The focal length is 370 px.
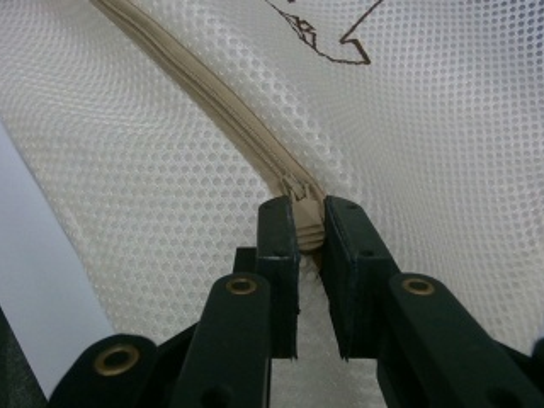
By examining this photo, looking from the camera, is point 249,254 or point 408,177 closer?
point 249,254

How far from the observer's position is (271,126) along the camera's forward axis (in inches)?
4.31

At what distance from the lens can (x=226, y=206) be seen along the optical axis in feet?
0.337

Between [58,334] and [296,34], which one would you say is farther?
[296,34]

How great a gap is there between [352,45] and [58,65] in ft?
0.422

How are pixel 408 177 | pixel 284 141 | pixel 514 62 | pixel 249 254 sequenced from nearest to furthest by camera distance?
pixel 249 254, pixel 284 141, pixel 408 177, pixel 514 62

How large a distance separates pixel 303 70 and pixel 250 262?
9.5cm

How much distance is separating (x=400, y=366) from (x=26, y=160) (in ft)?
0.439

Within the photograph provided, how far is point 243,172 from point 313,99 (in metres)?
0.049

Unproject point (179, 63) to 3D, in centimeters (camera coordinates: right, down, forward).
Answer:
(-2.8, -4.2, 11.1)

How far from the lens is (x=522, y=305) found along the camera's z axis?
0.115 m

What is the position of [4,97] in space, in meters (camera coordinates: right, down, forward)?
(-0.101, -0.040, 0.138)

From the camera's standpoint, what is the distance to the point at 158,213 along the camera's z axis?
0.108 meters

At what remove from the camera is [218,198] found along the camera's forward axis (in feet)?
0.340

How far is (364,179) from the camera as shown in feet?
0.389

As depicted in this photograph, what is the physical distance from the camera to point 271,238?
0.080 m

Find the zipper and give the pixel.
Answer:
[301, 223]

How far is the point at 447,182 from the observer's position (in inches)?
5.66
